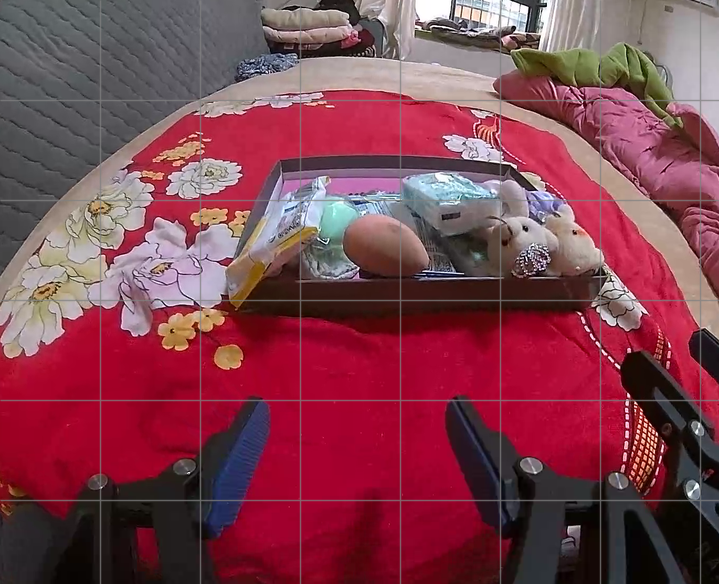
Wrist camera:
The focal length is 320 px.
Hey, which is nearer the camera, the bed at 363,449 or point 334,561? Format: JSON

{"estimate": "point 334,561"}

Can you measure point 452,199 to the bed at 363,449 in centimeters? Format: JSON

{"estimate_cm": 16.4}

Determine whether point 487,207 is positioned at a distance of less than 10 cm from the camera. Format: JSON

{"estimate": false}

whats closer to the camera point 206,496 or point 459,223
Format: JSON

{"estimate": "point 206,496"}

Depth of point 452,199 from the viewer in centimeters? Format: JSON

{"estimate_cm": 20.2}

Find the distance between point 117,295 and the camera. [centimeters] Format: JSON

{"estimate_cm": 22.1}

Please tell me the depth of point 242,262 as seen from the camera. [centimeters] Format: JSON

{"estimate_cm": 18.5}

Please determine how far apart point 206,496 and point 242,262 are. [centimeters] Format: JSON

{"estimate_cm": 14.4}

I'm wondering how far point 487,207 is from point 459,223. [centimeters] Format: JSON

{"estimate_cm": 2.4}

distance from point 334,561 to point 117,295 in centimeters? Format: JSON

{"estimate_cm": 25.8}

